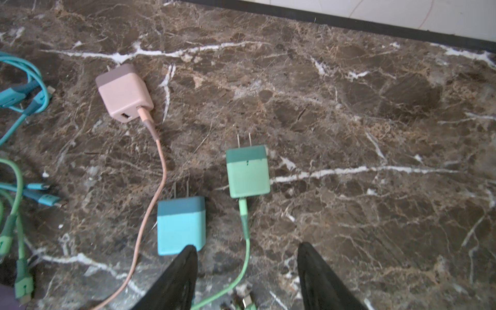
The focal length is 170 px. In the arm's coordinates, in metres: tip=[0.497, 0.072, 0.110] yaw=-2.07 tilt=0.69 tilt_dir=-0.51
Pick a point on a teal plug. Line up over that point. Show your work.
Teal plug: at (181, 223)
Where the gripper would land: (245, 226)
Gap right in the image ≈ -0.058 m
Gap up in the image ≈ 0.005 m
Image right, in the arm's axes = (cos(yaw), sin(yaw)) = (cos(-2.07), sin(-2.07)) = (-0.479, -0.878)
Image up, in the arm's axes = (-sin(yaw), cos(yaw)) = (0.878, -0.479)
Move = gap right · image right + gap up · image up = -0.058 · (-0.479, -0.878) + 0.005 · (0.878, -0.479) = (0.032, 0.049) m
Goal = tip + move = (0.497, 0.072) + (0.032, 0.049) = (0.529, 0.121) m
Distance to move = √(0.032² + 0.049²) = 0.059 m
Lined up before moving (within 0.02 m)? 0.059 ≥ 0.02, so no
